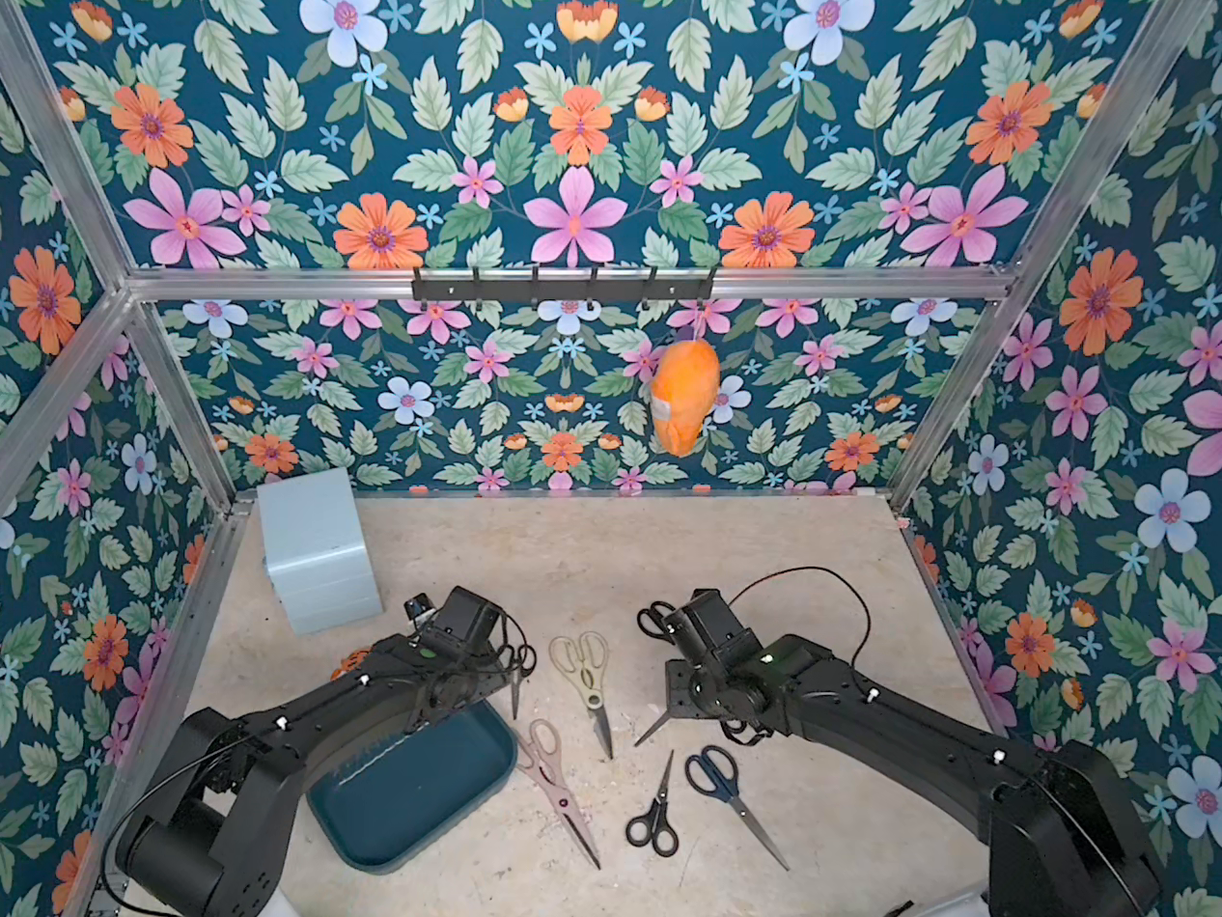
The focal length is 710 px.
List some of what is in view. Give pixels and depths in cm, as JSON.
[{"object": "blue handled scissors", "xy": [712, 770], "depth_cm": 90.8}]
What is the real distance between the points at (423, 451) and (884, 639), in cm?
78.1
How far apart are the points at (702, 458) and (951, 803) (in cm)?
79.7
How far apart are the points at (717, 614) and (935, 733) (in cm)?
22.2
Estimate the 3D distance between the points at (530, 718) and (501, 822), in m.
0.145
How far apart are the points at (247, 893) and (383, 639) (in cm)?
26.2
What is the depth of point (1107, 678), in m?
0.841
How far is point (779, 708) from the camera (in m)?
0.608
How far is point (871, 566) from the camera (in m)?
1.138
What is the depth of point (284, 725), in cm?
50.6
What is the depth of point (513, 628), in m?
1.053
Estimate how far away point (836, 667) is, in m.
0.603
